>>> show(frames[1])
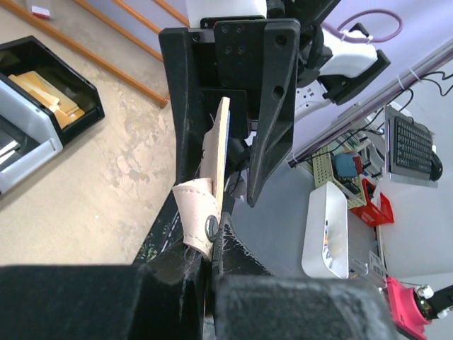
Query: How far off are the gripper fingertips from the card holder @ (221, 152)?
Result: I'd put it at 1.4 inches.
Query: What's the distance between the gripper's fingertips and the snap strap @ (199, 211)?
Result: Something like 1.5 inches.
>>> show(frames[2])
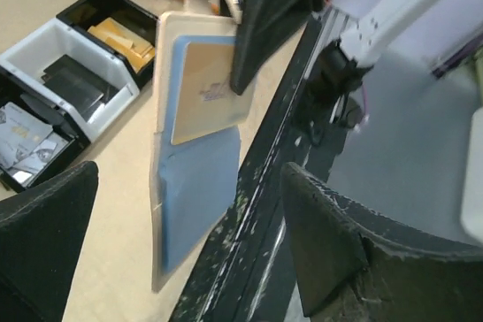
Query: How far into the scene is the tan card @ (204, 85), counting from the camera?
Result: Approximately 7.5 inches.
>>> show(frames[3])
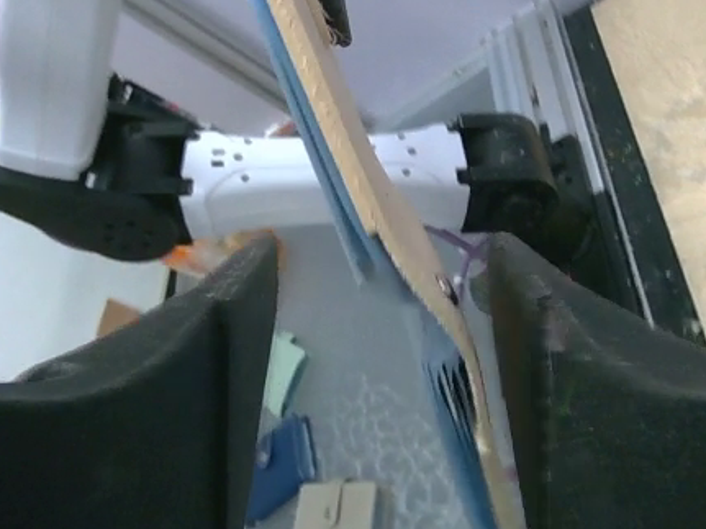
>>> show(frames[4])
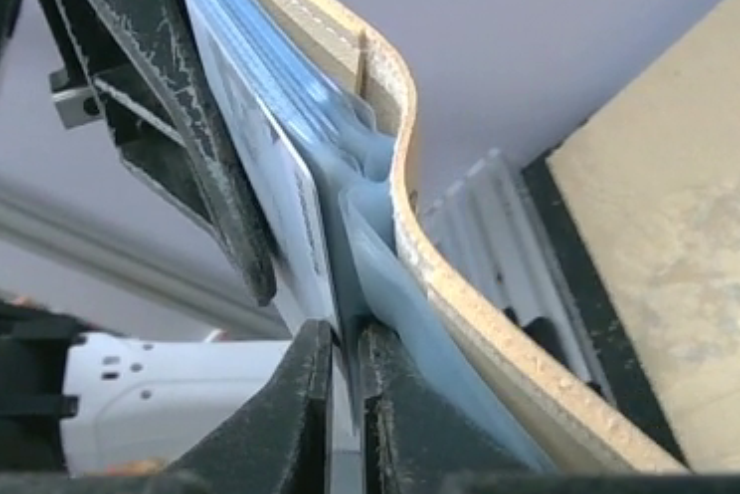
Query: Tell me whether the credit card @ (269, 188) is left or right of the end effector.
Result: It's left for the credit card @ (269, 188).
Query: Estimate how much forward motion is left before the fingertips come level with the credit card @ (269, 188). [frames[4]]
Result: 0.6 inches.
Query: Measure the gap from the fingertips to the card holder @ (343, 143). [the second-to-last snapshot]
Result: The fingertips are 1.8 inches from the card holder @ (343, 143).
